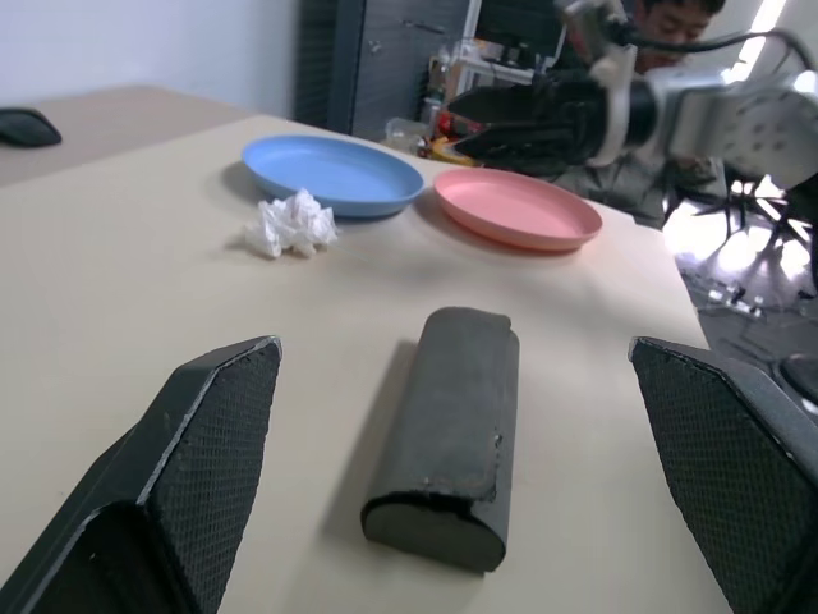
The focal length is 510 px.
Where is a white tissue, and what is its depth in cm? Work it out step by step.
Pixel: (297, 224)
Endpoints: (245, 240), (333, 215)
Size in the image = sqrt((333 - 245)^2 + (240 - 215)^2) = 91 px
Actual size: about 7.9 cm
Depth = focal length * actual size / size in the image = 510 * 7.9 / 91 = 44.3 cm
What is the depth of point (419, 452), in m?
0.227
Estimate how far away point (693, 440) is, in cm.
8.0
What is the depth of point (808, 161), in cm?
33.7
